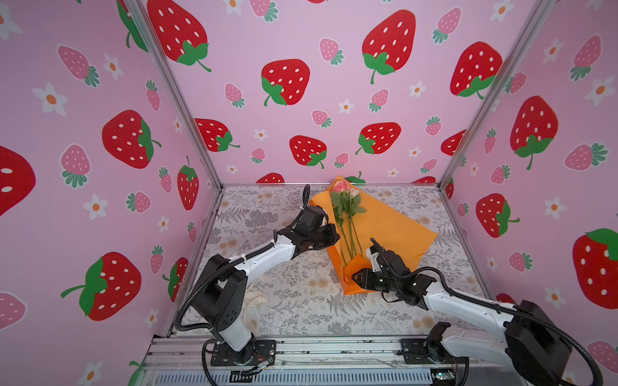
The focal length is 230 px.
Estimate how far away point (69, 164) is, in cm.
52.0
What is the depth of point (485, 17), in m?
0.738
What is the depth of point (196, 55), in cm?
80.5
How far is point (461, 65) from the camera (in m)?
0.845
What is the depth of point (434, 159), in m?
1.163
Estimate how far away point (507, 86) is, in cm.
85.7
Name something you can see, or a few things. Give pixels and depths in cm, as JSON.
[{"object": "aluminium base rail frame", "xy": [169, 361], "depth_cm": 74.5}]
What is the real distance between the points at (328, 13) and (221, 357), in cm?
112.4
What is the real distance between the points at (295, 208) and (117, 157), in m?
0.680
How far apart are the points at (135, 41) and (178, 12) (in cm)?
15.8
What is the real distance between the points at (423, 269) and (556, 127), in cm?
55.9
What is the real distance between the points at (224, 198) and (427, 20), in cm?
108.4
